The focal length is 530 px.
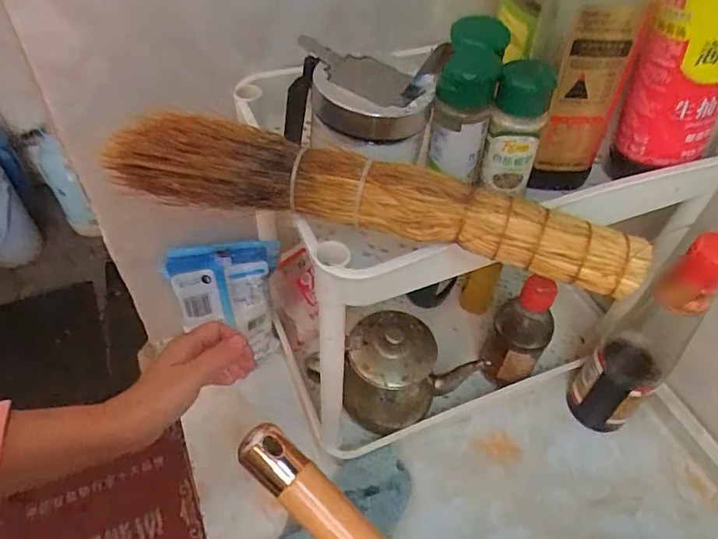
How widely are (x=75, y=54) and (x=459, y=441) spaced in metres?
0.481

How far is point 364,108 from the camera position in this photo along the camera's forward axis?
318 millimetres

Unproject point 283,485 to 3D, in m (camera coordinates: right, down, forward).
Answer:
(-0.048, 0.138, 0.339)

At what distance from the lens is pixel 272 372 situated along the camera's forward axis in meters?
0.594

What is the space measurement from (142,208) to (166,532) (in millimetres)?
955

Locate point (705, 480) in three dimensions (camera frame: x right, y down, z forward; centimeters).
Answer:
(34.7, 21.2, 53.3)

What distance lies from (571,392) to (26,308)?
1.524m

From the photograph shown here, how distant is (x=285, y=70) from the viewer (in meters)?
0.434

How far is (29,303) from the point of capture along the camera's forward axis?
5.063 feet

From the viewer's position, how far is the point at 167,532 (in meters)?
1.139

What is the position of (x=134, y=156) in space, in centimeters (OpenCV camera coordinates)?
(-13.3, -6.7, 31.5)

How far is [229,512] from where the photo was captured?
49.4cm

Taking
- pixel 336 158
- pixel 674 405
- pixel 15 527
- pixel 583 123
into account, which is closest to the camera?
pixel 336 158

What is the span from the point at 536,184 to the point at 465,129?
95 millimetres

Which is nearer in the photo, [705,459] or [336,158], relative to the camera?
[336,158]

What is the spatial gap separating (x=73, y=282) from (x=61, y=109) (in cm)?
141.1

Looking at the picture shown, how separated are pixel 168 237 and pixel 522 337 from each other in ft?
1.144

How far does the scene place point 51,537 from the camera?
109.2 cm

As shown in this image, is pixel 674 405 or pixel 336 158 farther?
pixel 674 405

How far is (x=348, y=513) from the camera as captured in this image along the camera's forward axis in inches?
13.36

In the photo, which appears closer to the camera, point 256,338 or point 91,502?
point 256,338

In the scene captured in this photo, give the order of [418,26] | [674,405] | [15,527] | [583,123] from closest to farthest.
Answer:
[583,123] → [418,26] → [674,405] → [15,527]

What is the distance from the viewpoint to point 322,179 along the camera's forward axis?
0.296 meters
